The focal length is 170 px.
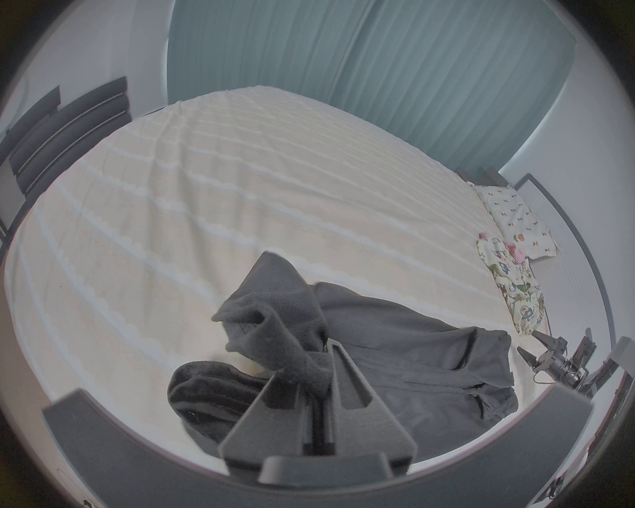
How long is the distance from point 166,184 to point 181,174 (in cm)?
3.0

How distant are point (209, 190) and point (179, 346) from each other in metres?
0.21

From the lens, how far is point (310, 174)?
0.32m

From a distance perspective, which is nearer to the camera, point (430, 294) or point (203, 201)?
point (203, 201)

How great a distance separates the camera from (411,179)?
0.50 metres

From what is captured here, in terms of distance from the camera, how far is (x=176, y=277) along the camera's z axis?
0.15 meters

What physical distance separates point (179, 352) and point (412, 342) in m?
0.24

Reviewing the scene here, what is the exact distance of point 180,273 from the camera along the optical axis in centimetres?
15.0

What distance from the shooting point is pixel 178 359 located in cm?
11.0

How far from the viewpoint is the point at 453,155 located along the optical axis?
1.13 meters

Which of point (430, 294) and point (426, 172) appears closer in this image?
point (430, 294)

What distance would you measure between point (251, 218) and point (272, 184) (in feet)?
0.28

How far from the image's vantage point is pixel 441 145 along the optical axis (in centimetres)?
108.8

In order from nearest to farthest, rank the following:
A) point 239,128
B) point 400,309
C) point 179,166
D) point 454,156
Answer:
1. point 400,309
2. point 179,166
3. point 239,128
4. point 454,156

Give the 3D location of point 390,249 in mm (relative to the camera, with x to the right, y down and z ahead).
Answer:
(123, -8, 272)

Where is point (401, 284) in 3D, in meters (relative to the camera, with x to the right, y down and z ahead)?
(0.125, 0.046, 0.238)

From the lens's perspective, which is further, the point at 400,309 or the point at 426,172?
the point at 426,172

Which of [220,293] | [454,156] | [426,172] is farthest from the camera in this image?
[454,156]

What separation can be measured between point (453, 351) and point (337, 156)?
0.47 meters

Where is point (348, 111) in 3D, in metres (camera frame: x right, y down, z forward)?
(0.244, -1.100, 1.077)

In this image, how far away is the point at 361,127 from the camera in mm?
704

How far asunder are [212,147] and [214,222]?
21.0cm

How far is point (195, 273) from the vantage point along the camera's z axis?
0.16 metres
